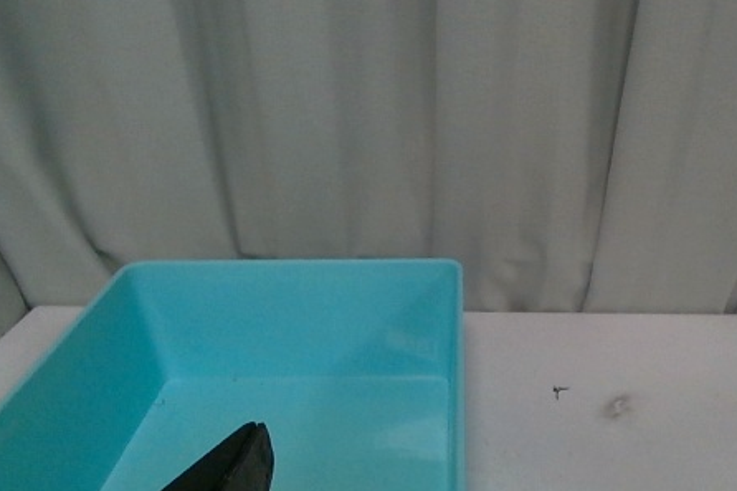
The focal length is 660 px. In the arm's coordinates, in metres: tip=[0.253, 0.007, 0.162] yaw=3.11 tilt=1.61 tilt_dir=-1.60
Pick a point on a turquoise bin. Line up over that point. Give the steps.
Turquoise bin: at (326, 387)
Where the gripper would land: below the picture
Error right in the picture ≈ -0.113 m
Error up in the picture ≈ 0.340 m
Picture right, in the arm's axes = (cos(yaw), sin(yaw)) = (cos(3.11), sin(3.11)) = (-1.000, 0.032)
Picture up, in the arm's axes = (-sin(yaw), cos(yaw)) = (-0.032, -1.000)
Move = error right × picture right + error up × picture up = -0.113 × (-1.000, 0.032) + 0.340 × (-0.032, -1.000) = (0.102, -0.344) m
New position = tip + move = (0.253, 0.007) + (0.102, -0.344) = (0.355, -0.337) m
Length of the move = √(0.102² + (-0.344)²) = 0.359 m
Lined up before moving (within 0.02 m)? 0.359 ≥ 0.02, so no
